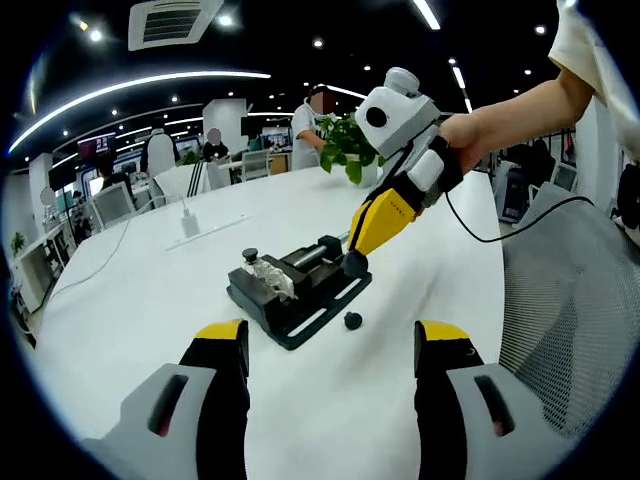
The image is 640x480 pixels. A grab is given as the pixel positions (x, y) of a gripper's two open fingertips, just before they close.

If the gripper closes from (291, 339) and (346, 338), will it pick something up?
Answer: No

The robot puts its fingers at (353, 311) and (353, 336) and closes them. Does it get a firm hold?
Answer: Yes

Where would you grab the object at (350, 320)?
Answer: [[327, 322], [378, 322]]

